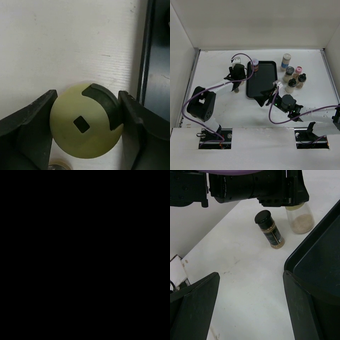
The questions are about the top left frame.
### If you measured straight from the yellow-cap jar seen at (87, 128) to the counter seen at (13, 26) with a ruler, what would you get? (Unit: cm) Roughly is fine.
I'd say 17 cm.

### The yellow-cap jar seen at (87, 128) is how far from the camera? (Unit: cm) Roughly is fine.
12 cm from the camera.

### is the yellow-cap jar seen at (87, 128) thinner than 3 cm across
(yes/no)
No.

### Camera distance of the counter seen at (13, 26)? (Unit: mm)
It's about 233 mm away.

